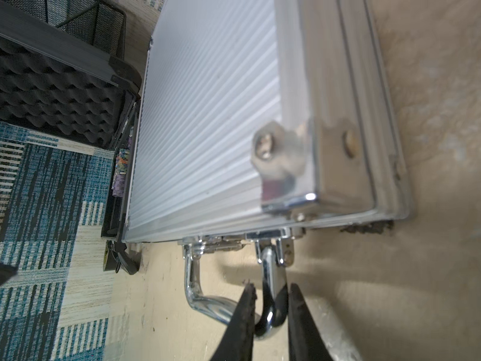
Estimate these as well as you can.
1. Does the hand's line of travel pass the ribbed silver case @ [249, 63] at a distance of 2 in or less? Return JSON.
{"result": false}
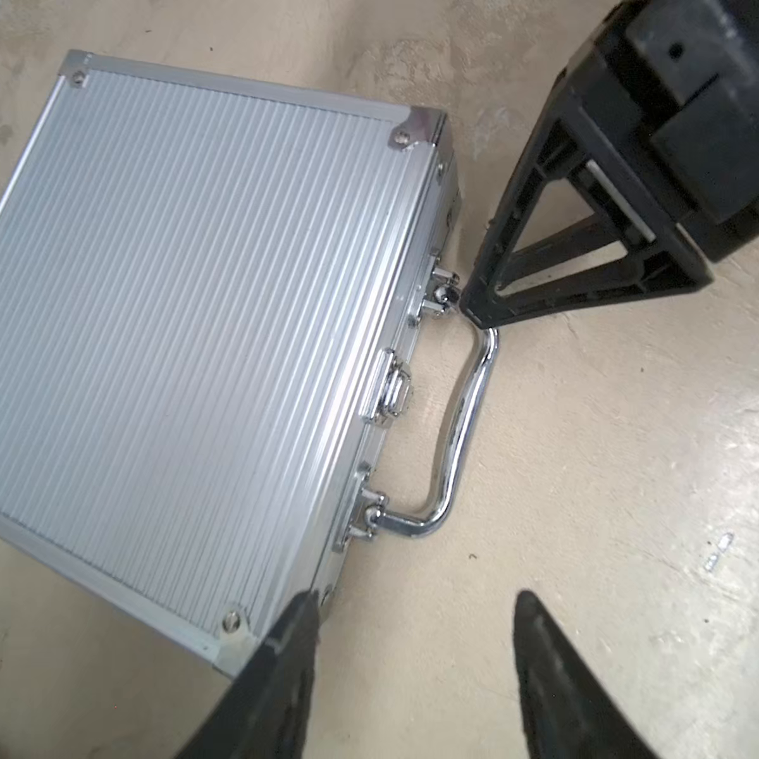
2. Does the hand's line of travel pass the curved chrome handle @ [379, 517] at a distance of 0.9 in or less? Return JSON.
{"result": false}
